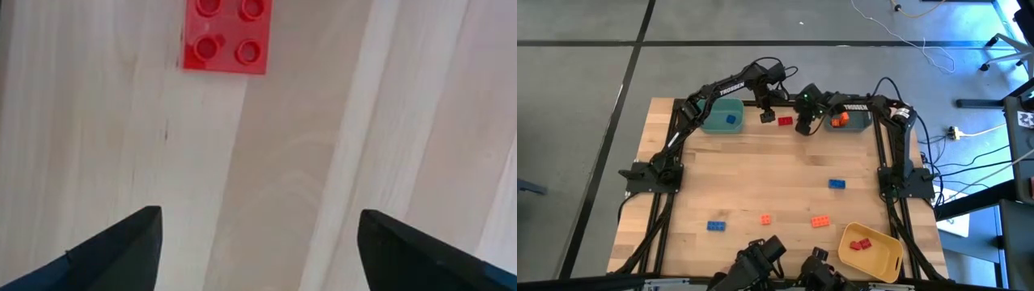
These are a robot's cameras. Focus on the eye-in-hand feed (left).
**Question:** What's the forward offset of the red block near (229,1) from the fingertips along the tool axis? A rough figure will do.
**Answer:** Approx. 6 cm.

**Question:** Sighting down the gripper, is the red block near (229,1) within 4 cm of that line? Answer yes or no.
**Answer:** No.

